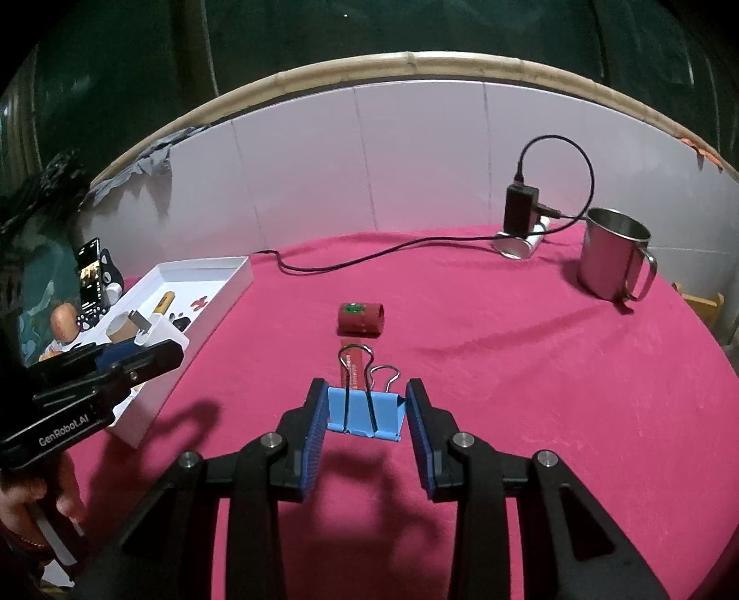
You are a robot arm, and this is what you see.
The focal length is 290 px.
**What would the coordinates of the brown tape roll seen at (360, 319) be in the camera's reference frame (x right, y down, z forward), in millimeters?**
(-6, 8, 268)

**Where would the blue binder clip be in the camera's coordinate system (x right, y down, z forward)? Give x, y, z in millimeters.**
(0, 42, 113)

